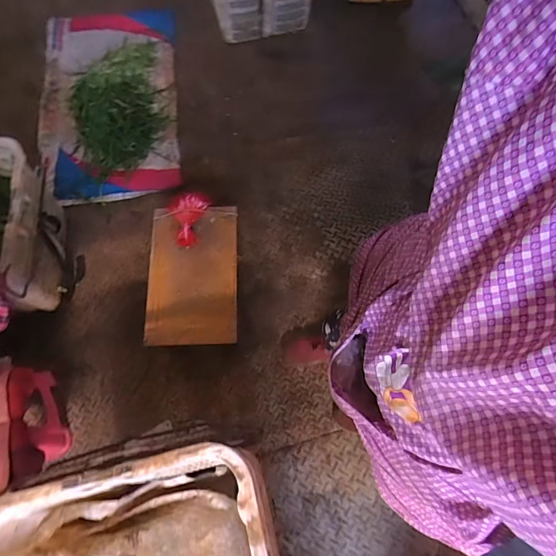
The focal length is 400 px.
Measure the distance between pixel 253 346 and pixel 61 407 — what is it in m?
0.652

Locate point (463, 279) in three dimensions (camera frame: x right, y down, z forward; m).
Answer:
(0.116, 0.001, 0.247)

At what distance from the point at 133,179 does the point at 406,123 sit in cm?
119.6

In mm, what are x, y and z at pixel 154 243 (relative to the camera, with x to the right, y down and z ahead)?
(-407, -115, 1304)

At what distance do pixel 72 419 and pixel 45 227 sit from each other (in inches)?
24.65

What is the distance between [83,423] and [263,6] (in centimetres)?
201.0

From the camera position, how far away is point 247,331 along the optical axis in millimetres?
1409

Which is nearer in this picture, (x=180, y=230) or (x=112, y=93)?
(x=180, y=230)

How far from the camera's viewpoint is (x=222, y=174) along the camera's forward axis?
167.3cm

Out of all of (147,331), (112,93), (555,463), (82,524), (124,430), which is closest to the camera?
(555,463)

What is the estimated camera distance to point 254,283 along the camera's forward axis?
148.8 cm

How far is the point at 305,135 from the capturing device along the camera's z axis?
1.768 meters

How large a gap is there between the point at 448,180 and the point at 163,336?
1.036m

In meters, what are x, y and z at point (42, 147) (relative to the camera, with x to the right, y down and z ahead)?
(-0.998, -0.552, 1.677)

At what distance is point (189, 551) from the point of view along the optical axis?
71.3cm

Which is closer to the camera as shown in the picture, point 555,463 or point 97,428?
point 555,463

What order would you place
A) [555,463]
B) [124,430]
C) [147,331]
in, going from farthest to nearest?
[124,430] > [147,331] > [555,463]

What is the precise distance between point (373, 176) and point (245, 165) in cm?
54.1

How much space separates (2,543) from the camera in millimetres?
691

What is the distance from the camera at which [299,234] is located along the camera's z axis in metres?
1.553

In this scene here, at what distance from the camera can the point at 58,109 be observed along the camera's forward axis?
188.3 centimetres

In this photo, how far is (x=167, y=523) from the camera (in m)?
0.740

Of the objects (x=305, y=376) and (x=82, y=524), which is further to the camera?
(x=305, y=376)
